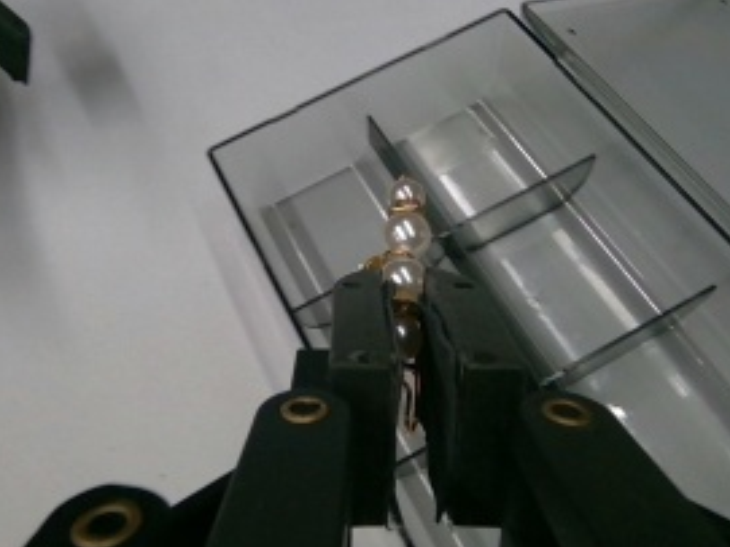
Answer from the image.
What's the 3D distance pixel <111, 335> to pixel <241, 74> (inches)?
5.4

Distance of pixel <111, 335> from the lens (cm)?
22.4

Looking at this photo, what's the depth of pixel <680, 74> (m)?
0.252

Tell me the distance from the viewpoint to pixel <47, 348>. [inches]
8.8

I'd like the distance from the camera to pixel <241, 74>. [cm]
27.8

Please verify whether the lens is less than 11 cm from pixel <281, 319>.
No

